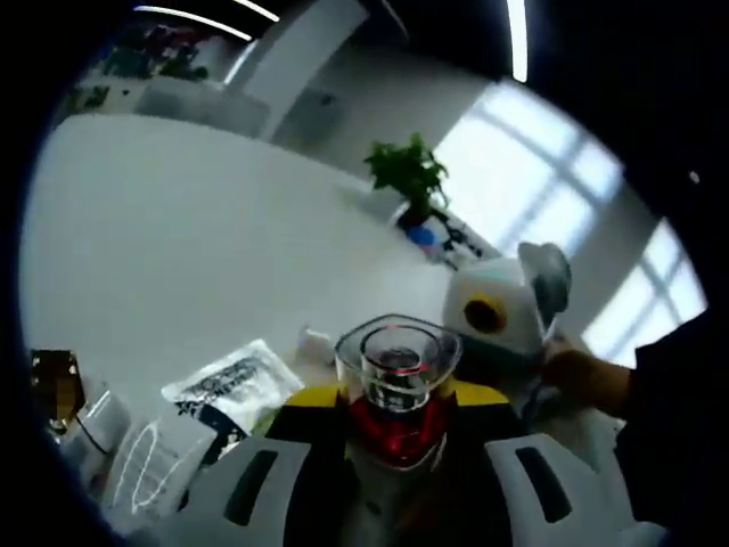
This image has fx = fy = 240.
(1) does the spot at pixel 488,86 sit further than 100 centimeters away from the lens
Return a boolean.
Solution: True
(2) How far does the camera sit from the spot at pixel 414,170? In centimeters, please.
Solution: 89.1 centimeters.
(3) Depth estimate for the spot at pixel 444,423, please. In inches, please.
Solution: 3.4 inches.
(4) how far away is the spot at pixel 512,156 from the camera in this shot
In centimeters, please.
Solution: 185.3 centimeters.
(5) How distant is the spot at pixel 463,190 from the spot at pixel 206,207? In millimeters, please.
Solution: 2185 millimeters.
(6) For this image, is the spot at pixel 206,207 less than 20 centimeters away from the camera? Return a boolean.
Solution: False
